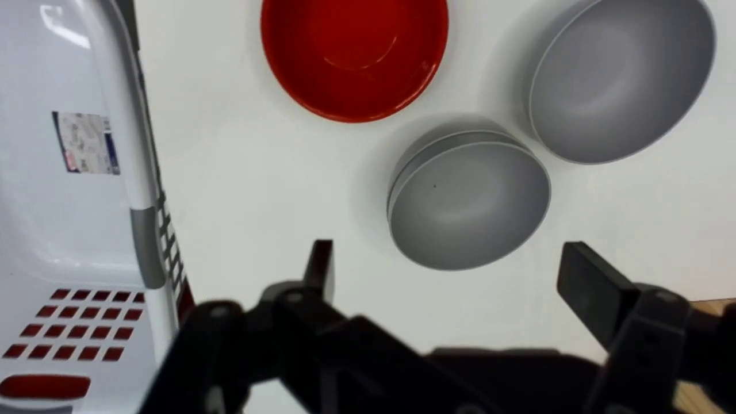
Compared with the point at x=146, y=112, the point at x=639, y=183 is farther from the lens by 7.8 centimeters.
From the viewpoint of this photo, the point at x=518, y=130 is 48.8 centimeters away.
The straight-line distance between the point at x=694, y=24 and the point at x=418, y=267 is 39.3 centimeters.
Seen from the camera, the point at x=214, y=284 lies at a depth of 58.1 centimeters.
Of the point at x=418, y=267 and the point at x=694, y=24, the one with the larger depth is the point at x=418, y=267.
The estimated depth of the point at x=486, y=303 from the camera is 63.5 centimeters.
